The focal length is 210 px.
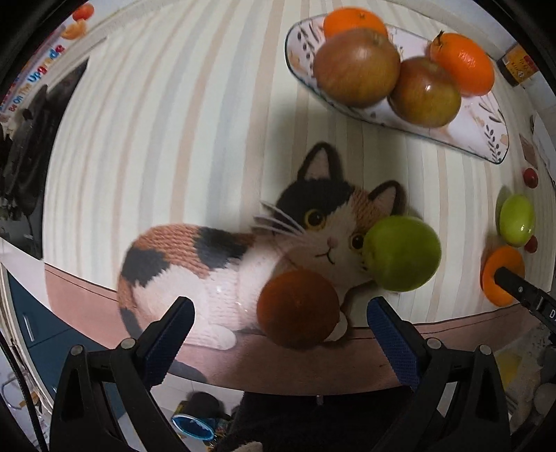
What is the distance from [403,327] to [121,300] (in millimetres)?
243

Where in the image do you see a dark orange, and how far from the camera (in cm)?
(298, 309), 11.4 cm

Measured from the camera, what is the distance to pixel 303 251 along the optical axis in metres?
0.162

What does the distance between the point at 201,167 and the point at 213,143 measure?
23 mm

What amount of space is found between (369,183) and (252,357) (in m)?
0.178

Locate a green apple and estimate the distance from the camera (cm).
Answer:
[401, 252], 11.3 cm

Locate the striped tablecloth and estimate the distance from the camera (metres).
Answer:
(173, 138), 0.165 metres

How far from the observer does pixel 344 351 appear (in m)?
0.163

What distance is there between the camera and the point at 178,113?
0.538ft

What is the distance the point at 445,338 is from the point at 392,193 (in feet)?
0.547

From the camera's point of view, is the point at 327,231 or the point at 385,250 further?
the point at 327,231

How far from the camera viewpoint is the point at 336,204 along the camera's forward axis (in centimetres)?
15.9

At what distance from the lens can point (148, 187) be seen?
168 mm

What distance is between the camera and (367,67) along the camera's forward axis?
9.5 cm

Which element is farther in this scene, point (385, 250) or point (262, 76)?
point (262, 76)

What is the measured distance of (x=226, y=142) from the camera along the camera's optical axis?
0.162 metres

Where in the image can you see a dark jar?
(517, 66)

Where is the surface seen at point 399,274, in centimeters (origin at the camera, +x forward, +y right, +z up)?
(11.5, 7.4, -2.3)

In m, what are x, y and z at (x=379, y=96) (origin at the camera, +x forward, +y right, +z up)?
(0.113, 0.070, 0.098)

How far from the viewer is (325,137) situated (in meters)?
0.158

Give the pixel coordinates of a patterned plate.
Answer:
(481, 115)
